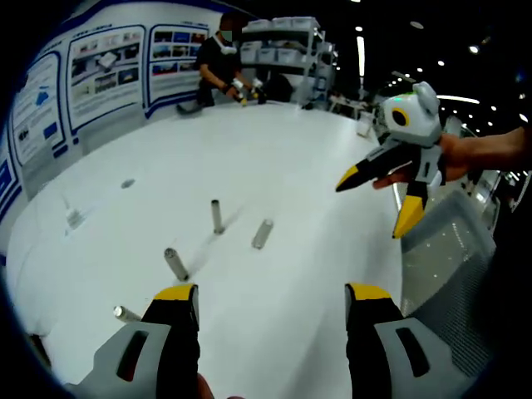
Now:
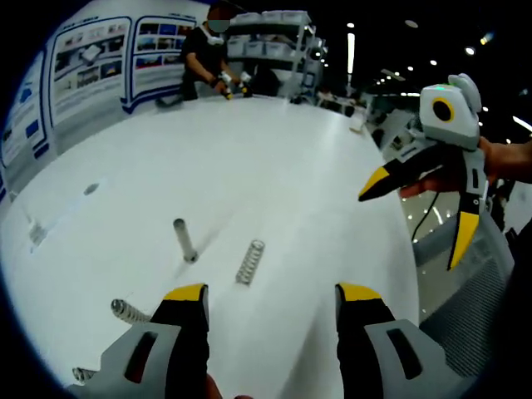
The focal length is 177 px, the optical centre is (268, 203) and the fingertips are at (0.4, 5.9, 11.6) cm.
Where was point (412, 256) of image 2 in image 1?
[399, 242]
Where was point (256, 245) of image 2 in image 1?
[267, 223]
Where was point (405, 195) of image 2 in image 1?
[377, 187]
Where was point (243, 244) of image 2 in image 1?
[257, 222]
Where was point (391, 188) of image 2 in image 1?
[361, 181]
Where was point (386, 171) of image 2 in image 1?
[356, 169]
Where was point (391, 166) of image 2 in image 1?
[361, 164]
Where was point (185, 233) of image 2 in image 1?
[218, 210]
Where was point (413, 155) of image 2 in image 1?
[379, 155]
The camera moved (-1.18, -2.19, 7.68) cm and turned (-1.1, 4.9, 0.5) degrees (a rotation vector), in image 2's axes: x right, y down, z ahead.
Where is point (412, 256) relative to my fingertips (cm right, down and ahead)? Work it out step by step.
Same point in image 1: (399, 242)
Lens distortion: too large to triangulate
Estimated depth ~ 21.3 cm
Right of the camera ~ 24.1 cm
Down from the camera ~ 8.8 cm
From the fingertips = (right, down, depth) - fingertips = (24.1, 8.8, 21.3) - (0.4, 5.9, 11.6) = (23.7, 2.9, 9.7) cm
Is that point where the fingertips would close? no
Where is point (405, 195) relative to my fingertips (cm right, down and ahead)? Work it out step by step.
Same point in image 1: (377, 187)
Lens distortion: too large to triangulate
Estimated depth ~ 17.4 cm
Right of the camera ~ 17.2 cm
Down from the camera ~ -1.0 cm
From the fingertips = (right, down, depth) - fingertips = (17.2, -1.0, 17.4) - (0.4, 5.9, 11.6) = (16.8, -6.9, 5.8) cm
Is that point where the fingertips would close? no
